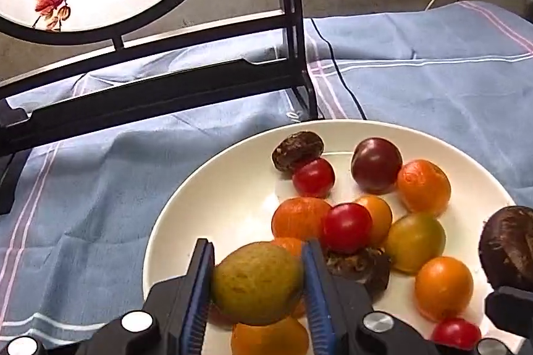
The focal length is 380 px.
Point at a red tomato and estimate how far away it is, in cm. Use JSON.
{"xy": [314, 178], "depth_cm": 28.2}
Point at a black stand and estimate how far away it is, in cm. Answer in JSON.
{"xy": [12, 131], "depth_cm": 36.8}
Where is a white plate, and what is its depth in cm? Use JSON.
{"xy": [228, 200], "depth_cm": 29.4}
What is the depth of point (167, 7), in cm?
32.7
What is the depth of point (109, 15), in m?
0.317
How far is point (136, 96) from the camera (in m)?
0.374
